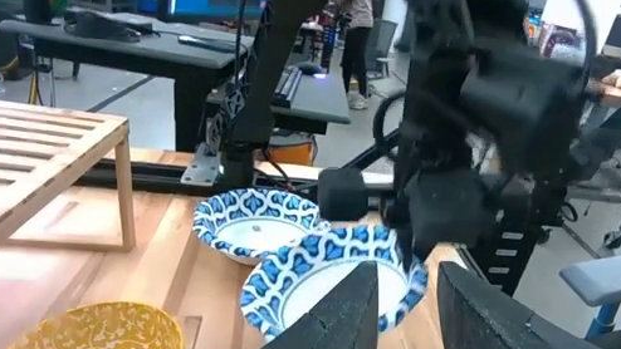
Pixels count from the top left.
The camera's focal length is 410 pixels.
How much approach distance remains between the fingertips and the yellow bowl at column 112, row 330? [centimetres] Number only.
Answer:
20.1
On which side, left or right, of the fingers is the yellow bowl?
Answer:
left
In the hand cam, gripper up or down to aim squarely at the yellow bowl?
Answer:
down
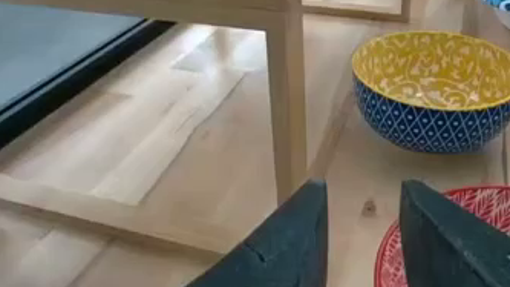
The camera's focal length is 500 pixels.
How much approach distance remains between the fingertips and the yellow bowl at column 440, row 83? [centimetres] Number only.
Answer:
29.3
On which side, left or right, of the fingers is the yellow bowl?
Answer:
right
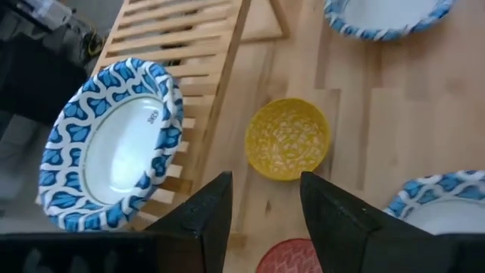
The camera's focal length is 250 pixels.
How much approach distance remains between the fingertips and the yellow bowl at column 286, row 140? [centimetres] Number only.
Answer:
26.8
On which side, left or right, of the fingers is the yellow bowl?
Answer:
right
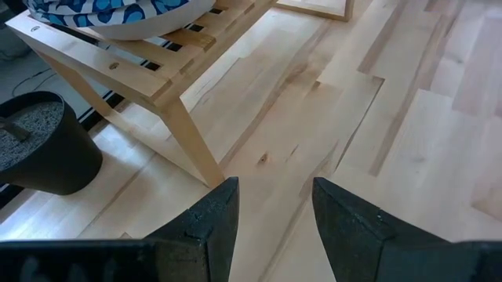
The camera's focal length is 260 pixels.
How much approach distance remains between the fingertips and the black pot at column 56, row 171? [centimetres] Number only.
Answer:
17.1
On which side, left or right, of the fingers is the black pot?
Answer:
left
